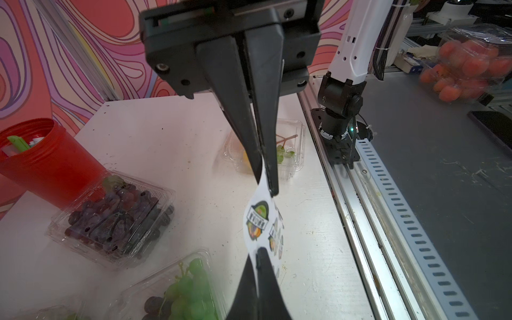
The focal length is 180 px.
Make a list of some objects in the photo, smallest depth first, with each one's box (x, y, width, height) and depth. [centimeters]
- green grape: [171, 297, 17, 20], 22.5 cm
- clear plastic grape container: [105, 250, 121, 70], 23.4 cm
- green grape: [178, 275, 15, 23], 23.7 cm
- green grape: [164, 283, 16, 19], 23.8 cm
- dark red grape: [144, 296, 20, 19], 24.8 cm
- green grape: [189, 258, 14, 17], 25.1 cm
- clear plastic grape container: [47, 170, 128, 100], 29.1 cm
- dark red grape: [68, 211, 14, 15], 30.5 cm
- red tomato: [449, 48, 22, 21], 48.2 cm
- red tomato: [439, 85, 23, 17], 51.2 cm
- red tomato: [438, 40, 23, 19], 51.9 cm
- red tomato: [433, 78, 22, 14], 53.3 cm

